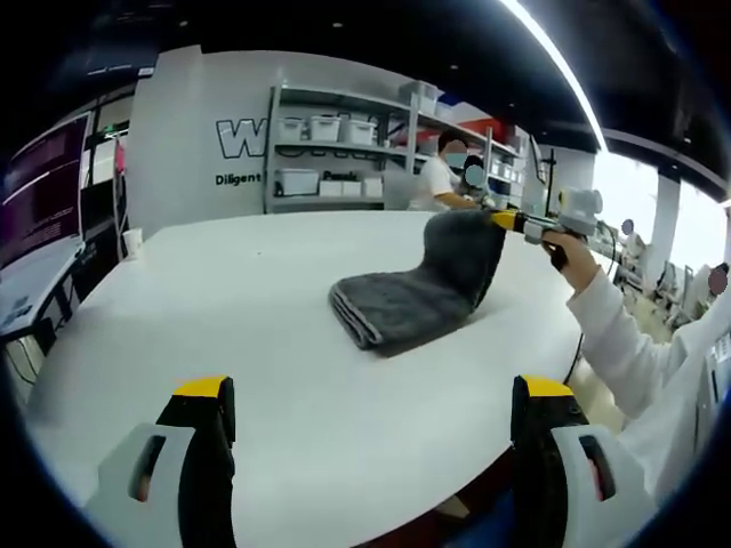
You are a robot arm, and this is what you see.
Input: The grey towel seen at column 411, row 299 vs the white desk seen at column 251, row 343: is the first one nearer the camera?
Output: no
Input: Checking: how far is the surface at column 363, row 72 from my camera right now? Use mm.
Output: It's roughly 2420 millimetres from the lens.
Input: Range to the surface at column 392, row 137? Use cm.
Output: 298.2 centimetres.
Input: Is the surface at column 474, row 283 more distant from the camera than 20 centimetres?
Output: yes
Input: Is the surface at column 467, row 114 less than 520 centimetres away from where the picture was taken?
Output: yes
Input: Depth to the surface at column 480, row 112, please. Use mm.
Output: Roughly 3633 millimetres from the viewpoint.
